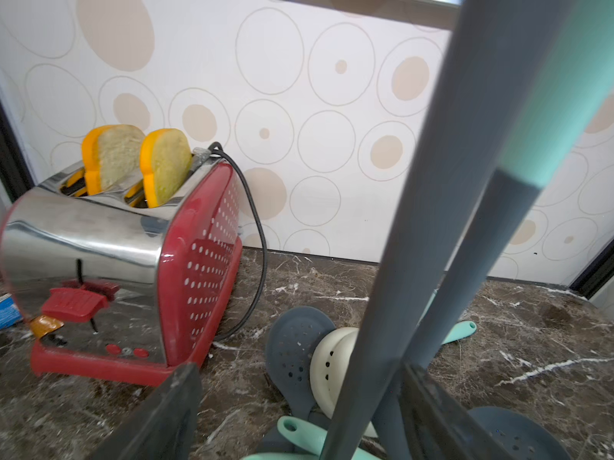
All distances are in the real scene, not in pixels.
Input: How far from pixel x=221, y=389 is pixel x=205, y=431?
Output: 1.6 inches
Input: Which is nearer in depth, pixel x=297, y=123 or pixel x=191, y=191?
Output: pixel x=191, y=191
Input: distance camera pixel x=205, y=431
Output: 10.5 inches
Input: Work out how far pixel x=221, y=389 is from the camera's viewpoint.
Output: 11.9 inches
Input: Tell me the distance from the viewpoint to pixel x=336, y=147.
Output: 18.5 inches
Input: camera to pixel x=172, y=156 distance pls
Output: 11.7 inches
